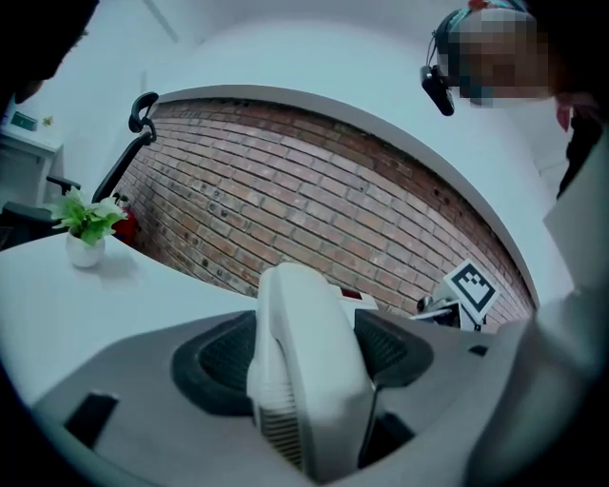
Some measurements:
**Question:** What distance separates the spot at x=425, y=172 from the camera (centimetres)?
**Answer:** 51 centimetres.

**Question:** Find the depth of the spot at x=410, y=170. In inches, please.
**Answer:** 20 inches.

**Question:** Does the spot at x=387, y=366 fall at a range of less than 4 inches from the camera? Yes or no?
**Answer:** Yes.

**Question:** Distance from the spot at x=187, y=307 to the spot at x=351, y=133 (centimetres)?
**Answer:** 78 centimetres.

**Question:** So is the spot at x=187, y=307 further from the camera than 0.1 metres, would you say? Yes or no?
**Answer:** Yes.

